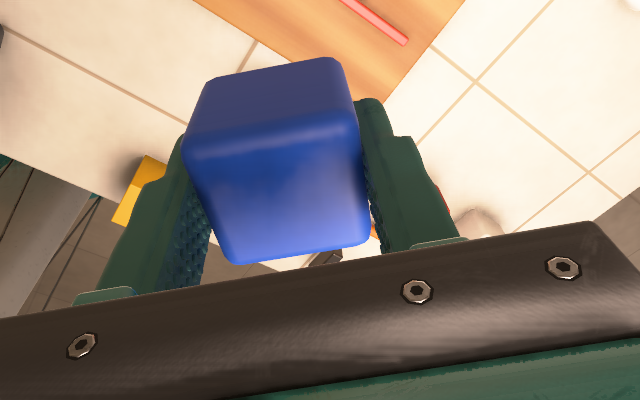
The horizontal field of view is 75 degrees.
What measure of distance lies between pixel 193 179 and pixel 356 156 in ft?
0.150

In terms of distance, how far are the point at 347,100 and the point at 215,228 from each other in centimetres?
5.5

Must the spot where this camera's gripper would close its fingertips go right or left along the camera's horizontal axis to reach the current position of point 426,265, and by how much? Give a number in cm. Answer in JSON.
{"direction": "right", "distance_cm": 2.9}

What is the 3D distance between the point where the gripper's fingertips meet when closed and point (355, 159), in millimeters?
43

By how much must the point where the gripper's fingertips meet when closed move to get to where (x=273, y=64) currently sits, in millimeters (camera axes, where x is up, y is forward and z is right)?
(94, 207, -27)

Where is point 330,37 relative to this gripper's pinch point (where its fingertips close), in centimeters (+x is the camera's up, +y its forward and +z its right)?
(10.8, 18.4, 2.1)

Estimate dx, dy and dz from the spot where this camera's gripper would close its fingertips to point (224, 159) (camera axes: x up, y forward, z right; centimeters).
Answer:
(-1.1, -3.9, -1.2)

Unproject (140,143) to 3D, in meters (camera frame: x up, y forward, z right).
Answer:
(0.053, 0.396, -0.169)

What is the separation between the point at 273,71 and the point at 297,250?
0.059 m

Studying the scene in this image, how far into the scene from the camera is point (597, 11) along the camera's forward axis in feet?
1.137

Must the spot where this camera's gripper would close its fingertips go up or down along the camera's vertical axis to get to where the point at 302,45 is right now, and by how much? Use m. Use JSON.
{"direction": "up", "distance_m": 0.103}

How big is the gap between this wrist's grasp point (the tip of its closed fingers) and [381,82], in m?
0.234

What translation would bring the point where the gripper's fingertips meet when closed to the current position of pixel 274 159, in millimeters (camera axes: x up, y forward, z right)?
(-11, -38, 1)

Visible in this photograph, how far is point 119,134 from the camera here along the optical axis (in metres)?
0.389

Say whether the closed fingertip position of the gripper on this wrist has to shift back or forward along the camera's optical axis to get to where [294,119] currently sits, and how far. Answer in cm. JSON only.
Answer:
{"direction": "back", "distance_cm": 4.1}

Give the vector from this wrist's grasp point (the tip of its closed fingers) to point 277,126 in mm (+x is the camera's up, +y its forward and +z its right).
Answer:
(-3, -41, 2)

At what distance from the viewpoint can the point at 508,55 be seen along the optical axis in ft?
1.197

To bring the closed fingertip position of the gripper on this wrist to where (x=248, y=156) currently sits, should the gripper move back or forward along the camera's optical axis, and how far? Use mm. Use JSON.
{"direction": "back", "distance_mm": 39}

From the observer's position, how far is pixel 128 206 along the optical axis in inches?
14.86

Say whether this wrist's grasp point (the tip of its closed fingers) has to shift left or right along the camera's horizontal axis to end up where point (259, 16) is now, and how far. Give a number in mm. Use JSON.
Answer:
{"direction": "left", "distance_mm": 33}
